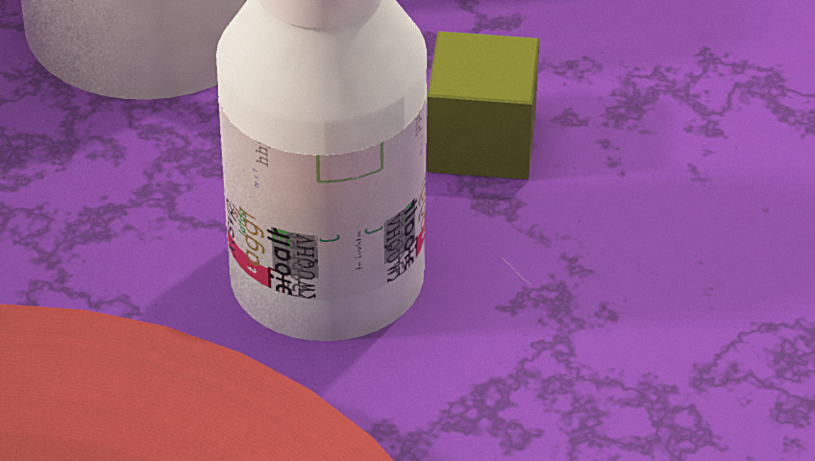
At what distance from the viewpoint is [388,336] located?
0.633 metres

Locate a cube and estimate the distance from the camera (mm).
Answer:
(481, 105), 660 mm

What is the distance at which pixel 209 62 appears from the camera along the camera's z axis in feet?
2.292

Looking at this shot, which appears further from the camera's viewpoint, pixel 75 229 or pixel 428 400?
pixel 75 229

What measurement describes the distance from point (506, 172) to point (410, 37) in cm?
9.0

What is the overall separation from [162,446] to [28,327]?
47 millimetres

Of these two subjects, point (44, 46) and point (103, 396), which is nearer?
point (103, 396)

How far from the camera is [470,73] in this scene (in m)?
0.666

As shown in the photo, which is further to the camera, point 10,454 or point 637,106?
point 637,106

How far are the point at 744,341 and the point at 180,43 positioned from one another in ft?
0.584

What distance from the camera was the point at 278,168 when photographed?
0.594 metres

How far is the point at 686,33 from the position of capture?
724 mm

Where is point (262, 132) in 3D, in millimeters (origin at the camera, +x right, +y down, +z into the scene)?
(-34, -23, 589)

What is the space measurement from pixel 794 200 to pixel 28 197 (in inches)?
8.12

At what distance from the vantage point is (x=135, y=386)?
59.7 centimetres

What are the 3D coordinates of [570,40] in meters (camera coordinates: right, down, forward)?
(0.047, -0.055, 0.721)

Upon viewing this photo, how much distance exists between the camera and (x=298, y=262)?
61.4 cm

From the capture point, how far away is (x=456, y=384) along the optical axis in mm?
621
